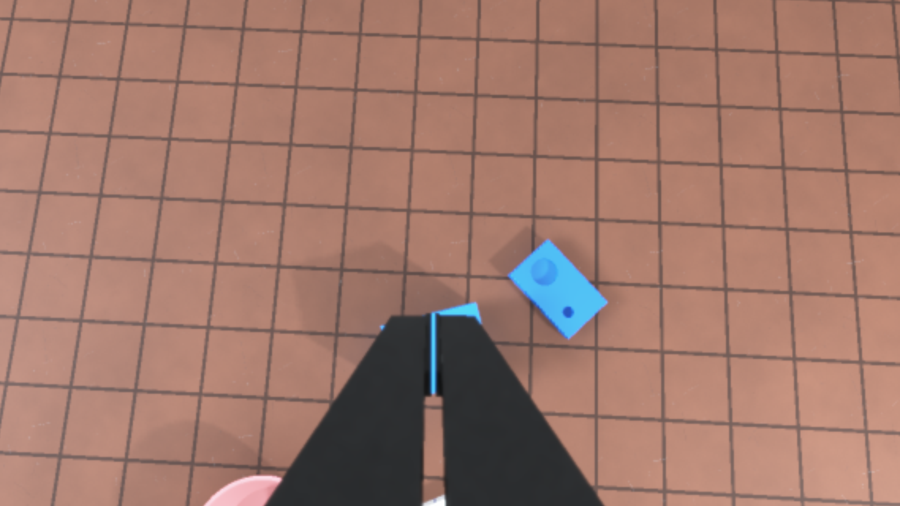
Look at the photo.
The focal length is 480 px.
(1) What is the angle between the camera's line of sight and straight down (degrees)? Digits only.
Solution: 6
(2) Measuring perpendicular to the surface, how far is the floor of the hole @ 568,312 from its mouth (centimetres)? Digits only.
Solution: 0.6
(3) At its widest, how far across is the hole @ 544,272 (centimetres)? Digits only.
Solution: 2.0
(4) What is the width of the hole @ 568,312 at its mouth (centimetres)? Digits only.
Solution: 0.8
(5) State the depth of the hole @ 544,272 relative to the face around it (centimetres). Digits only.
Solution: 0.4
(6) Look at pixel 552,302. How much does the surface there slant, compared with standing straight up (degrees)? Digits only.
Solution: 89
